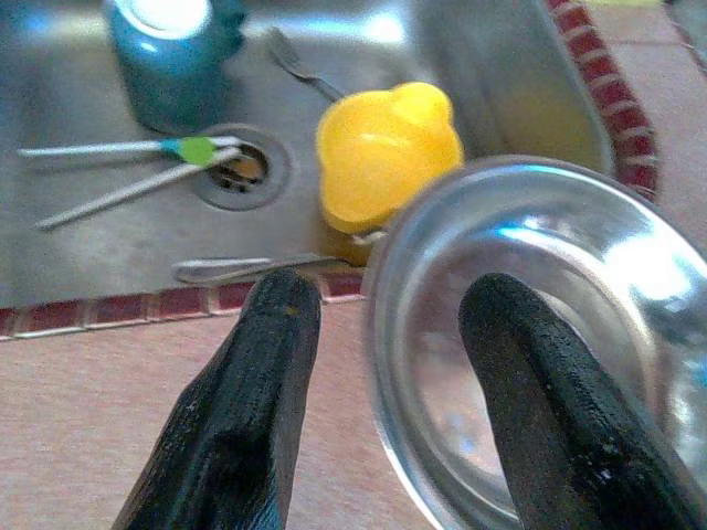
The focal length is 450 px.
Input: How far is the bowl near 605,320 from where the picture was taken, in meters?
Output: ~0.180 m.
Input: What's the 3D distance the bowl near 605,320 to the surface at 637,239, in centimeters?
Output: ~3.5 cm.
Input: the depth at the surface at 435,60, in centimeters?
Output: ~40.8 cm.
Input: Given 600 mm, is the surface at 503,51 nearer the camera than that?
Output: Yep.
